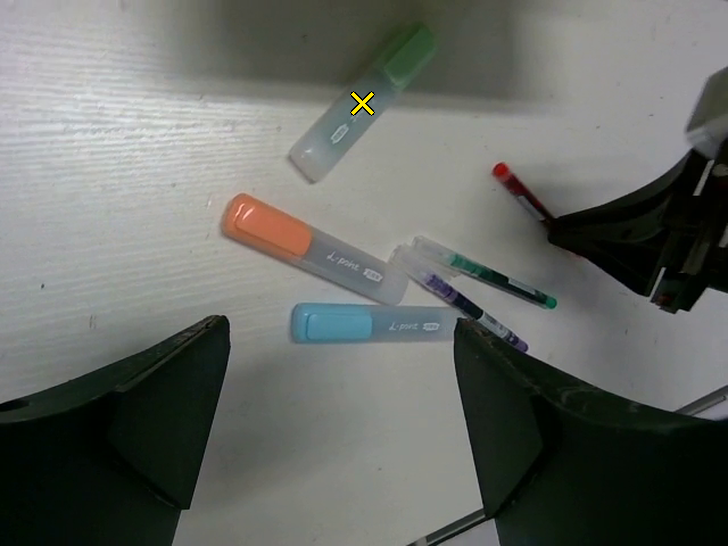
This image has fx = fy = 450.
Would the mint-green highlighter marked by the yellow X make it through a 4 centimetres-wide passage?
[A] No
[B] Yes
[B]
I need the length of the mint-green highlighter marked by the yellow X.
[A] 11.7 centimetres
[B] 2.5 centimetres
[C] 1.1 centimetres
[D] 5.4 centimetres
[A]
